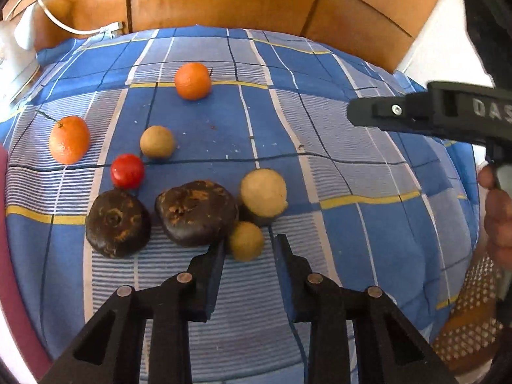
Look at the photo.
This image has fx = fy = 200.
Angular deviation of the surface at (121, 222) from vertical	79°
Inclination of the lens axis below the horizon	60°
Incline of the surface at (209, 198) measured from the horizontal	18°
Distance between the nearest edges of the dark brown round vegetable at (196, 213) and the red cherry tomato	2.5 centimeters
